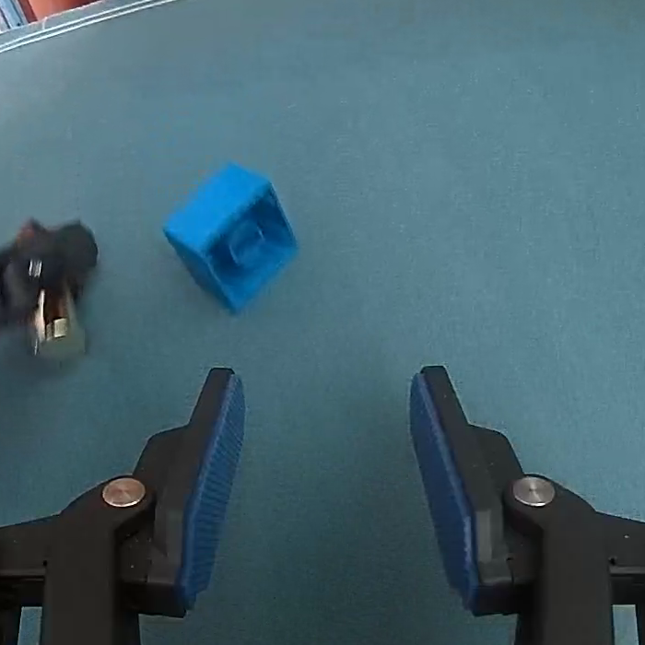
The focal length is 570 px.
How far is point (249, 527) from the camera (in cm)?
12.8
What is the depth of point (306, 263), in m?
0.183
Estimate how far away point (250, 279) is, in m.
0.175
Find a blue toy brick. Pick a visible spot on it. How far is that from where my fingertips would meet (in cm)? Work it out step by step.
Where the fingertips would meet: pixel (325, 394), depth: about 12.9 cm
Blue toy brick: pixel (230, 233), depth: about 16.1 cm
Forward = object depth - fingertip depth = 16.1 - 12.9 = 3.2 cm
Right of the fingertips: about -2.7 cm
Down from the fingertips: about -3.8 cm
Total distance = sqrt(forward^2 + right^2 + down^2) = sqrt(3.2^2 + (-2.7)^2 + (-3.8)^2) = 5.7 cm
